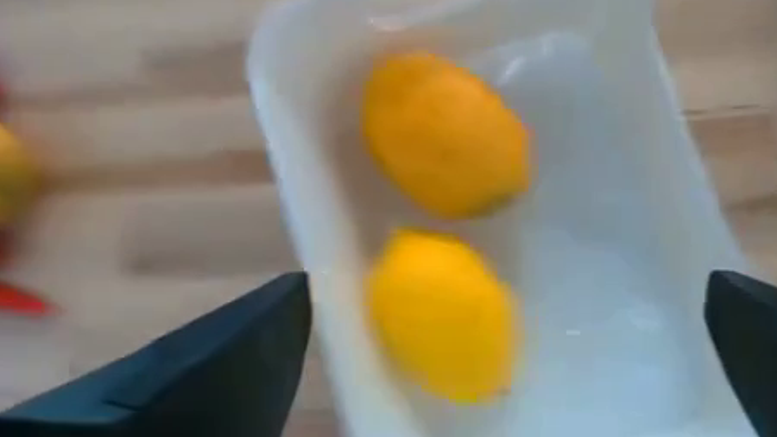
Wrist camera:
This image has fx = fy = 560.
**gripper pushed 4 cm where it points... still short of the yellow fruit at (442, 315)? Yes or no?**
Yes.

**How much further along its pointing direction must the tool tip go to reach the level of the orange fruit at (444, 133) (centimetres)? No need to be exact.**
11 cm.

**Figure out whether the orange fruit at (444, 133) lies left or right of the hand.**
Left.

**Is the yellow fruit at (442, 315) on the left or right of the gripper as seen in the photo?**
Left.

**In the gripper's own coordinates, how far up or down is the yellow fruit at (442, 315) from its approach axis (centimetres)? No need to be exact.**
Down: 5 cm.

